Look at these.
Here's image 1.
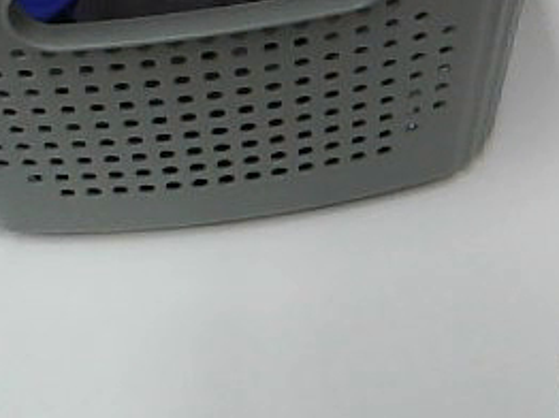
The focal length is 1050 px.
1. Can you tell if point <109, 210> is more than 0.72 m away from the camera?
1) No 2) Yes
1
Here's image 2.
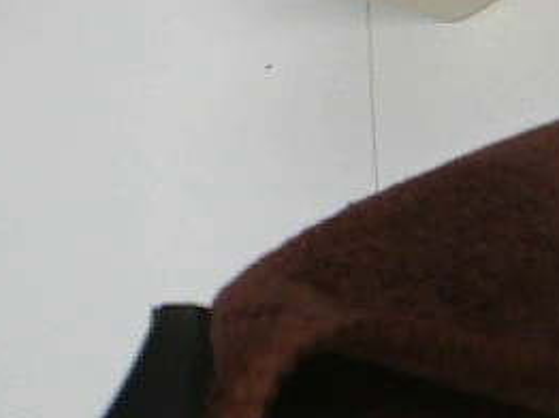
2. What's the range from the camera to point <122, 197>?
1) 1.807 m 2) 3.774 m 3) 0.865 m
3
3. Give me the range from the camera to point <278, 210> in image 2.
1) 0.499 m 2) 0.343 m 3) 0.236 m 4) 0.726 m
4
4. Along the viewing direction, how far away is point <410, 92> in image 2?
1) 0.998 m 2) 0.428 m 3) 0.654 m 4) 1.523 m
3
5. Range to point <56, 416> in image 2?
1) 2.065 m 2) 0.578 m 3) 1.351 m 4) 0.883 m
4
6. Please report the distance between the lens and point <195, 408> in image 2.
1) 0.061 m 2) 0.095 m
2
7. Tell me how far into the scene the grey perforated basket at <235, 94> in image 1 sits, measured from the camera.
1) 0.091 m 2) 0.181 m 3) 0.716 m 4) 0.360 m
4
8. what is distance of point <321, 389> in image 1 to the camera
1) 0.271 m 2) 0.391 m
2
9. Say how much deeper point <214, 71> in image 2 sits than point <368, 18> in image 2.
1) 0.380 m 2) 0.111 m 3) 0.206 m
2
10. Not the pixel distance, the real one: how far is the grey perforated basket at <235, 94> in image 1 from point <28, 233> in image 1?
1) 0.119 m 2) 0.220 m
1
